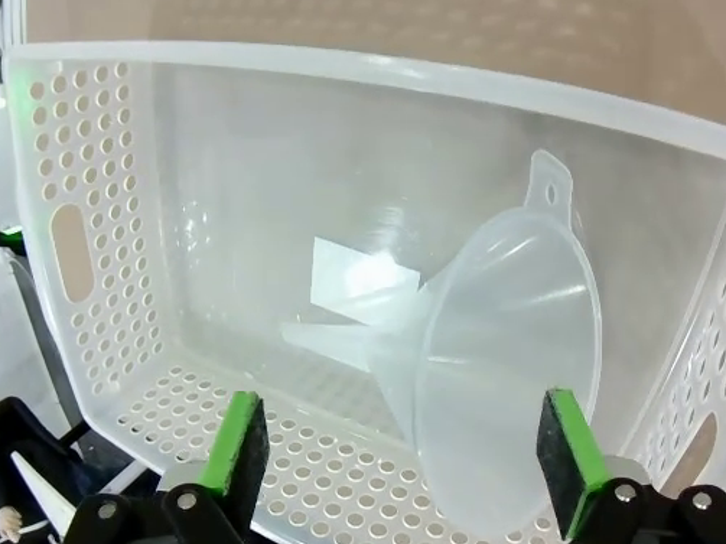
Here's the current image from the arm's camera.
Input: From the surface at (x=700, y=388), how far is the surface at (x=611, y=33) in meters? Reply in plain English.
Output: Just about 0.125 m.
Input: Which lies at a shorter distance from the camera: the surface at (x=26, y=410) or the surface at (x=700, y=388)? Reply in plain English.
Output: The surface at (x=700, y=388) sits closer.
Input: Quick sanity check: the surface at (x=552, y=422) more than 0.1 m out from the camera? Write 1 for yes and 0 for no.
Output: 1
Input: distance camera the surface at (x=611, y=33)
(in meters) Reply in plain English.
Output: Close to 0.141 m.
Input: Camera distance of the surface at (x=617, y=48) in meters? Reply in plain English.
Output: Its depth is about 0.142 m.
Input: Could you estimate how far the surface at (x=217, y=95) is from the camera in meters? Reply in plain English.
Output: That's 0.223 m.
